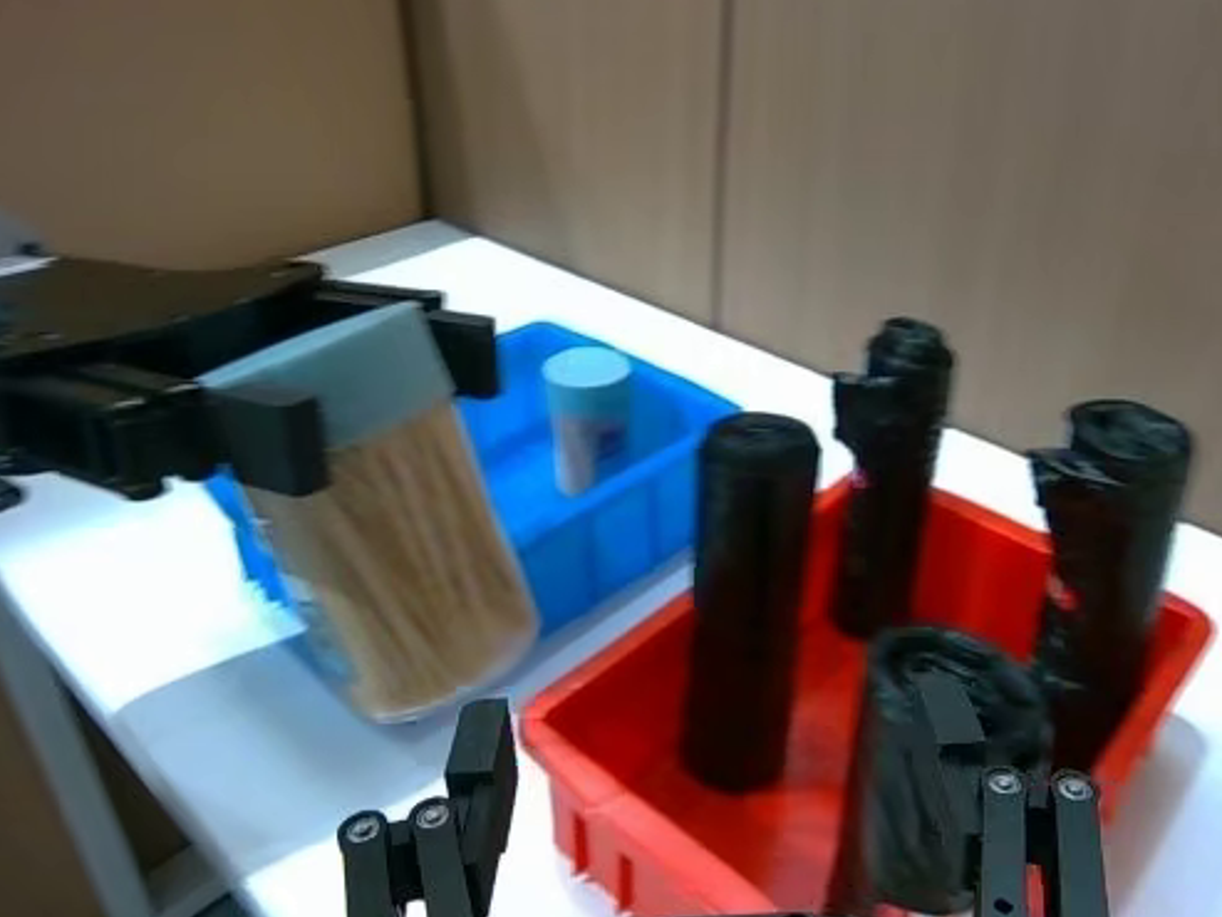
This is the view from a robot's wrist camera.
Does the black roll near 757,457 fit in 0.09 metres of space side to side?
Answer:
Yes
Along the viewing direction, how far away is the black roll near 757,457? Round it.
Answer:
About 0.33 metres.
